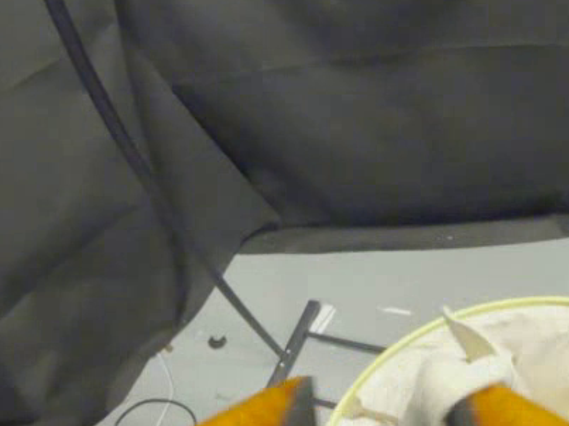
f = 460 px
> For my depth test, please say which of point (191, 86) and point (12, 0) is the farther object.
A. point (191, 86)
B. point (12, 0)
A
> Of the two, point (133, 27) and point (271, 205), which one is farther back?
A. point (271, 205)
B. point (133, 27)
A
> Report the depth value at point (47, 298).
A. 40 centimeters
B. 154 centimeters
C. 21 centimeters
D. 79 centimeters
D
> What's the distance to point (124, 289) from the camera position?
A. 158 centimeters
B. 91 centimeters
B
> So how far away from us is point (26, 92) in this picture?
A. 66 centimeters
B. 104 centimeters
A
